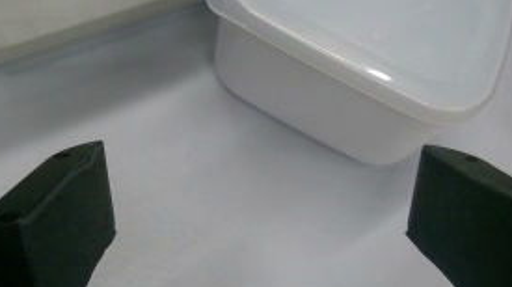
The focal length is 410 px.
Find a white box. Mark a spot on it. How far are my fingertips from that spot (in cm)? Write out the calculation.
Where the fingertips would meet: at (252, 159), depth ≈ 10.8 cm
White box: at (369, 49), depth ≈ 16.0 cm
Forward = object depth - fingertip depth = 16.0 - 10.8 = 5.2 cm
Right of the fingertips ≈ 4.9 cm
Down from the fingertips ≈ -4.6 cm
Straight-line distance = √(forward² + right² + down²) = √(5.2² + 4.9² + (-4.6)²) = 8.5 cm
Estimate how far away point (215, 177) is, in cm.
19.5
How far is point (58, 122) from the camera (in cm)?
19.3
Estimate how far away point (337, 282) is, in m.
0.185
